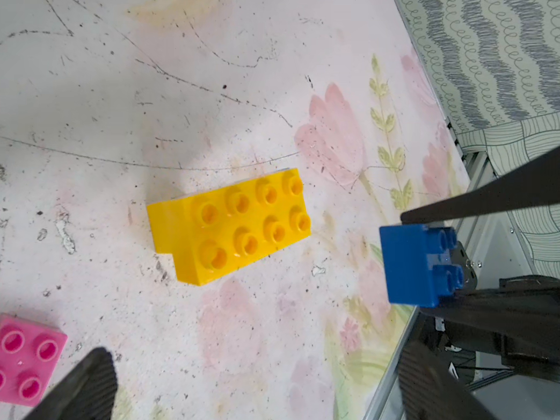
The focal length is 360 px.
gripper-frame vertical shift to the pink brick at column 9, row 378 (inches): 2.9 down
the pink brick at column 9, row 378 left/right of gripper: left
